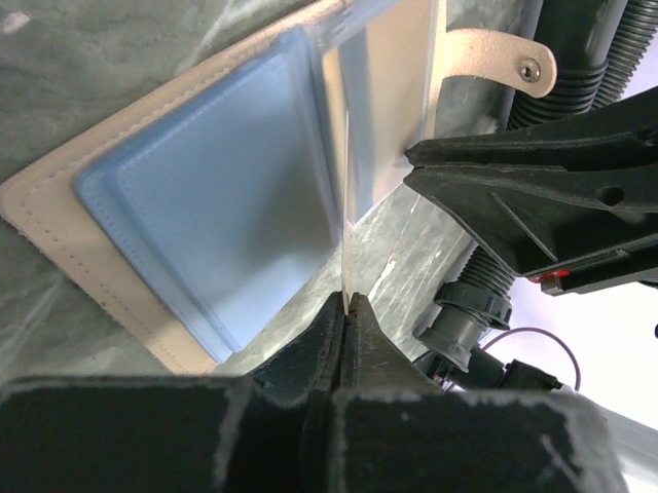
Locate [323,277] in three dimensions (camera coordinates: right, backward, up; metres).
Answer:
(-0.002, -0.216, -0.015)

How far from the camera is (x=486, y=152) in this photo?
18.4cm

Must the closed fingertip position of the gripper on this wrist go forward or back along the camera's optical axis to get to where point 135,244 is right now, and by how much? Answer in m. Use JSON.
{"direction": "back", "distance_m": 0.036}

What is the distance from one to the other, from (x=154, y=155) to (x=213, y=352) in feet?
0.273

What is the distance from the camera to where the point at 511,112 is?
0.920 feet

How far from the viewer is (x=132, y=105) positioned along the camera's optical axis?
0.103m

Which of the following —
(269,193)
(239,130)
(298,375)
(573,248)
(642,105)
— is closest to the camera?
(298,375)

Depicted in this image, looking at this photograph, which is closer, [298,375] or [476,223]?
[298,375]

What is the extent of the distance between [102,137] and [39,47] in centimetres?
1.9

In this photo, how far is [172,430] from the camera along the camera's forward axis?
1.29 inches

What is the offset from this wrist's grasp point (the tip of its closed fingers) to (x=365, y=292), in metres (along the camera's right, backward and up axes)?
(0.015, -0.115, -0.009)

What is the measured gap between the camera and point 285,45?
118 millimetres

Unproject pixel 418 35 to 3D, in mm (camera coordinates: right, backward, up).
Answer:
(33, -161, 78)

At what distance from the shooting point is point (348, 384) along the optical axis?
76 mm

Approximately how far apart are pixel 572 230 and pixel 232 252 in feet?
0.483

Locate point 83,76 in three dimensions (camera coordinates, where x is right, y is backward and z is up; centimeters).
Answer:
(-5.0, -9.4, 3.5)

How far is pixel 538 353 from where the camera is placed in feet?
2.699

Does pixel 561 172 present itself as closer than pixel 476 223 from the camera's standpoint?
Yes

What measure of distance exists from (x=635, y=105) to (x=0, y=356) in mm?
228

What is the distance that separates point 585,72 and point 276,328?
218 mm

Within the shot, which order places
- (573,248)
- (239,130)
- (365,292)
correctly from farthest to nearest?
(365,292), (573,248), (239,130)

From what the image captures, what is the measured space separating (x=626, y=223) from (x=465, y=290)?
8.09 inches

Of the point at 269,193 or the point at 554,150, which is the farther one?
the point at 554,150

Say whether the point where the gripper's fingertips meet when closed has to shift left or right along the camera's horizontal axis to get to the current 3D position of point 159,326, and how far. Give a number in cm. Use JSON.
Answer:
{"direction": "left", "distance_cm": 5.8}

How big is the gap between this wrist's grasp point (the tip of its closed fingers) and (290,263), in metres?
0.034

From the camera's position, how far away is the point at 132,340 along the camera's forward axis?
142 mm

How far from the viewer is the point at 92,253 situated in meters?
0.108
